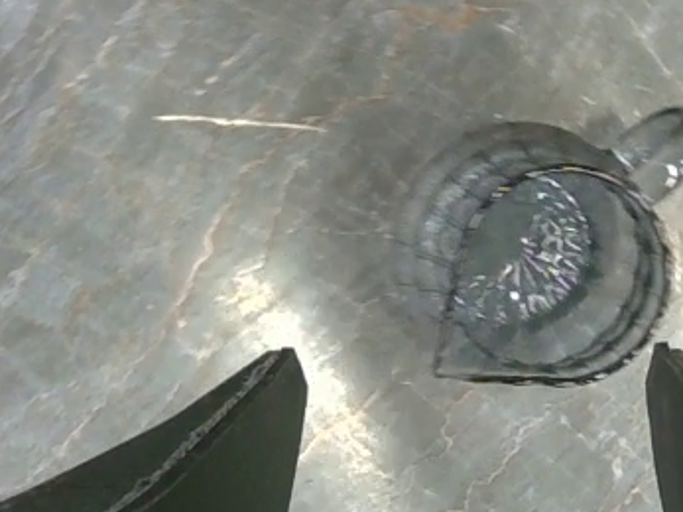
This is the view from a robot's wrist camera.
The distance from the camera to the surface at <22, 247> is 38 cm.
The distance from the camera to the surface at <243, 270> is 38 cm.
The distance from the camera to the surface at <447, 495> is 39 cm.
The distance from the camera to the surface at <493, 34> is 36 cm.
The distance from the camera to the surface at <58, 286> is 38 cm.
